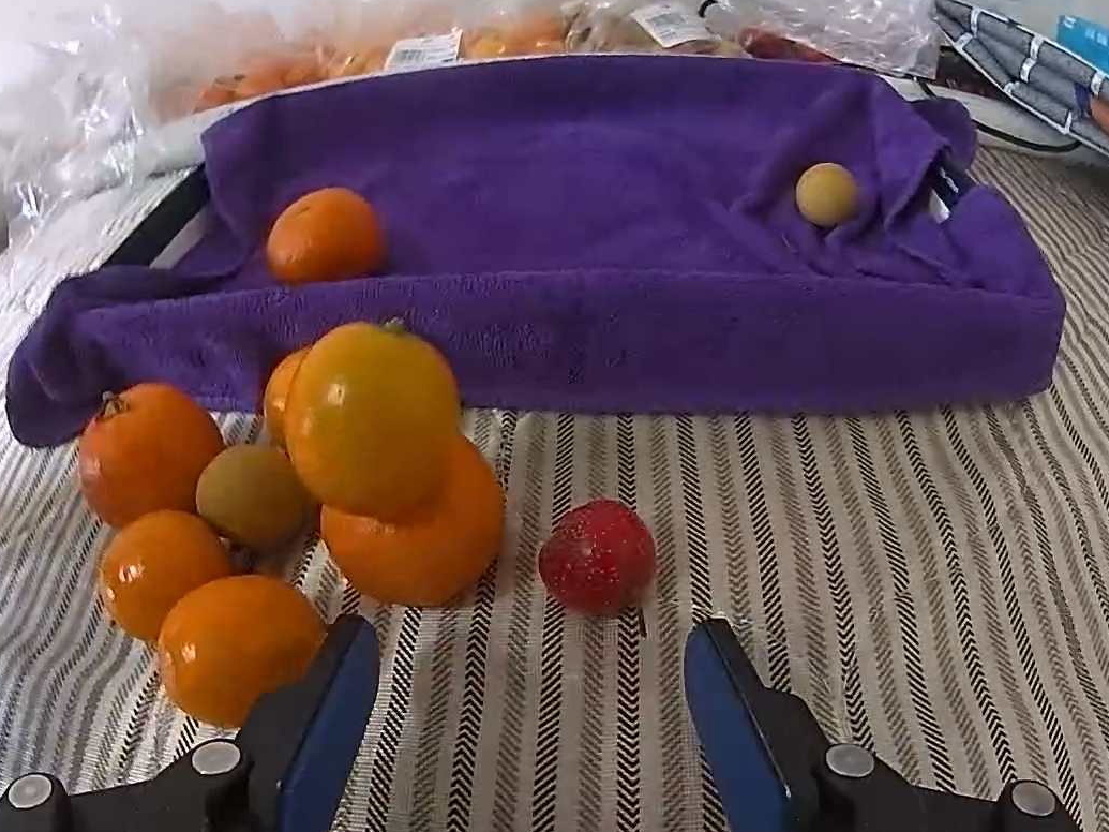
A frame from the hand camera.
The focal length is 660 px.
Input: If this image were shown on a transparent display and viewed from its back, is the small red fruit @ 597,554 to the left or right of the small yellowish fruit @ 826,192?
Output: right
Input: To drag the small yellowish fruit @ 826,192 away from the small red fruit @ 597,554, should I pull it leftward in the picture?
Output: no
